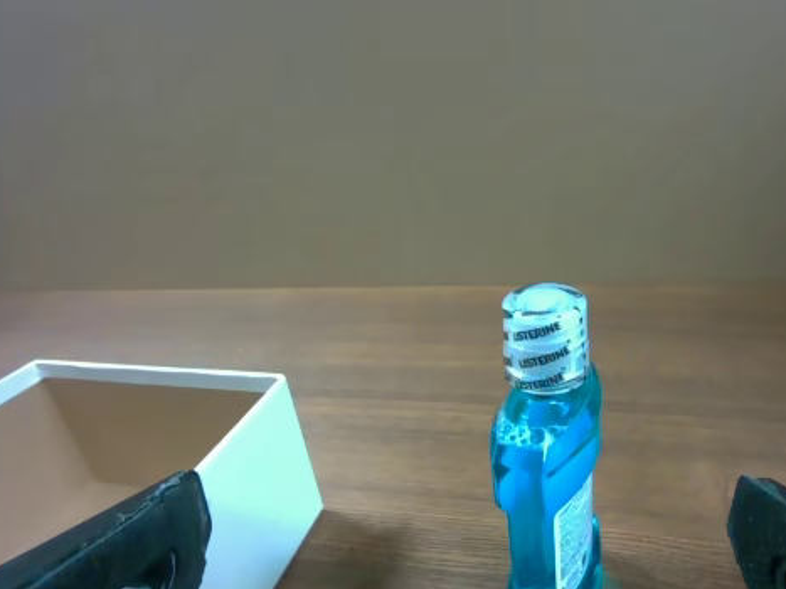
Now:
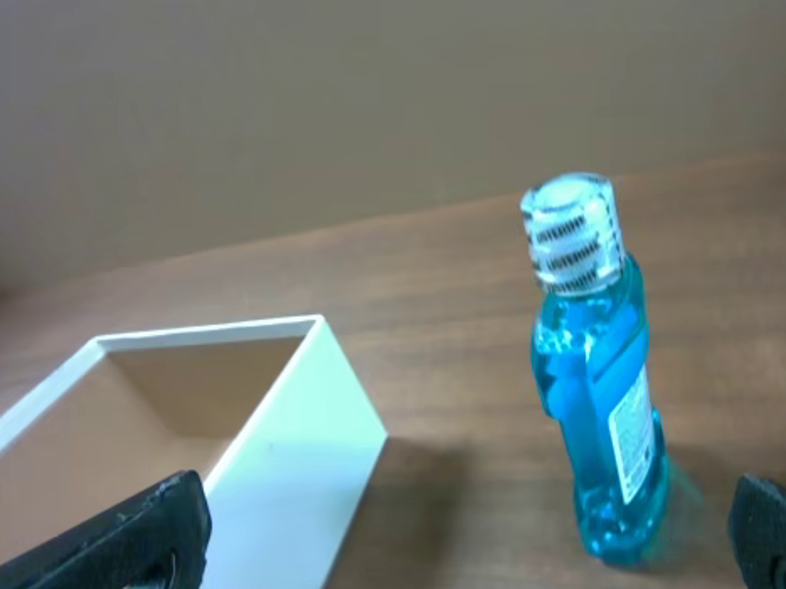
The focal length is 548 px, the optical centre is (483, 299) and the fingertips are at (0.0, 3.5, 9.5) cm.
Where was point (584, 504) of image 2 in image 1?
out of view
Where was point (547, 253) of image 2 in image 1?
[521, 351]
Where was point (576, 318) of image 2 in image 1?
[537, 416]
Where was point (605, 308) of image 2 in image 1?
[563, 409]
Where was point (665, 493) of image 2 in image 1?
out of view
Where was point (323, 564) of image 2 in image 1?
out of view
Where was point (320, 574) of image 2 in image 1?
out of view
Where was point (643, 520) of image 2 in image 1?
out of view
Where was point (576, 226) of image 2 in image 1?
[551, 331]
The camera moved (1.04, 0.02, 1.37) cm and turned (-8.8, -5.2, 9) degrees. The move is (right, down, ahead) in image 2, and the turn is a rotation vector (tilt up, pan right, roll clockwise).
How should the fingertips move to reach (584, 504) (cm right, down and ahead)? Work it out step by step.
In image 1: out of view, so can't triangulate
Estimated depth ≈ 23.0 cm
Right of the camera = (x − centre x) × depth / focal length = (584 − 483) × 23.0 / 548 = 4.2 cm
Down from the camera = (y − centre y) × depth / focal length = (504 − 299) × 23.0 / 548 = 8.6 cm
From the fingertips = (right, down, depth) − fingertips = (4.2, 8.6, 23.0) − (0.0, 3.5, 9.5) = (4.2, 5.1, 13.5) cm
Between the fingers? no
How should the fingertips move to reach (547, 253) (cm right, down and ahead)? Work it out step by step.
In image 1: (521, 351)
Lens distortion: small
Without the rotation = (521, 351) rotated by (8.8, 5.2, -9) degrees = (572, 256)
Shift in x = 572 − 547 = 25 px
Pixels from centre = 572 − 483 = 89 px
Depth = (focal length × move right − pixels from centre × move ahead) / shift = (548 × 1.04 − 89 × 1.37) / 25 = (569.92 − 121.93) / 25 = 447.99 / 25 = 17.9 cm
Right of the camera = (x − centre x) × depth / focal length = (547 − 483) × 17.9 / 548 = 2.1 cm
Down from the camera = (y − centre y) × depth / focal length = (253 − 299) × 17.9 / 548 = -1.5 cm
From the fingertips = (right, down, depth) − fingertips = (2.1, -1.5, 17.9) − (0.0, 3.5, 9.5) = (2.1, -5.0, 8.4) cm
Between the fingers? no
